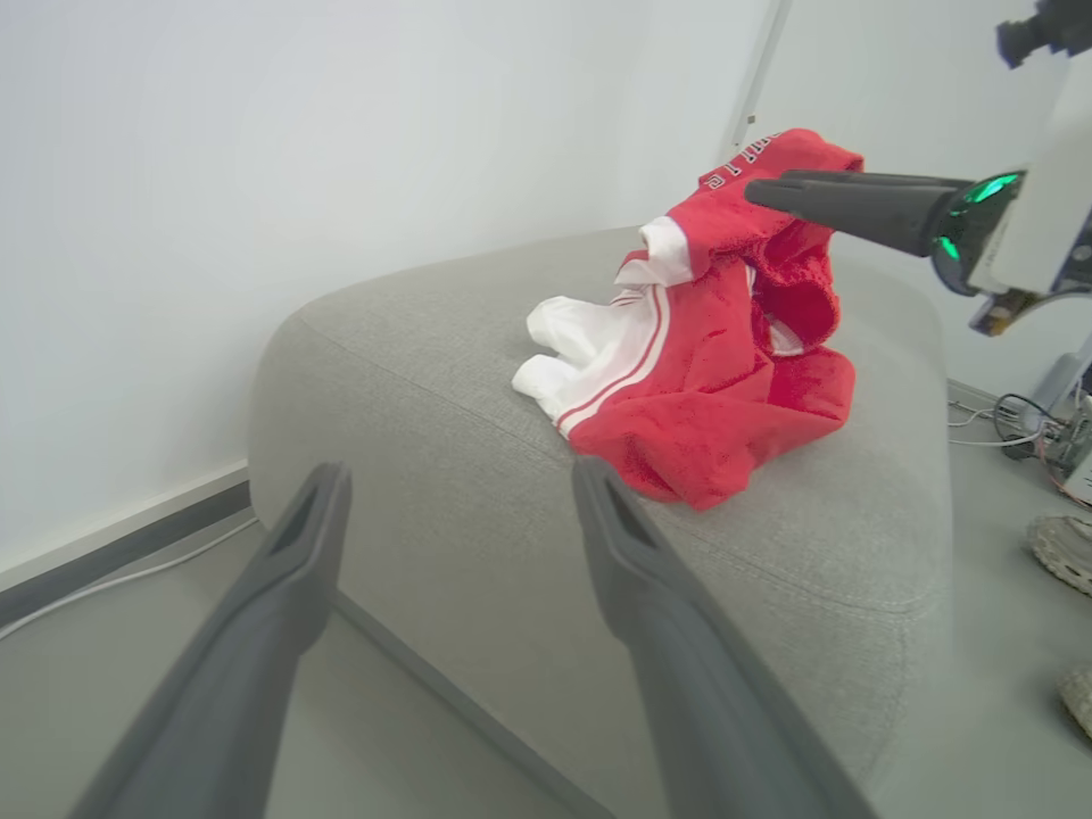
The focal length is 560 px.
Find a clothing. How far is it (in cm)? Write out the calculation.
Location: (710, 386)
Endpoints: (649, 223), (818, 438)
Span in the image = sqrt((818 - 649)^2 + (438 - 223)^2) = 273 px
Physical span ≈ 17.5 cm
Distance from the camera = focal length * physical span / span in the image = 560 * 17.5 / 273 = 35.9 cm
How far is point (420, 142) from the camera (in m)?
0.696
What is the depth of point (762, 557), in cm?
30.5
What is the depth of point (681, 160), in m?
1.403
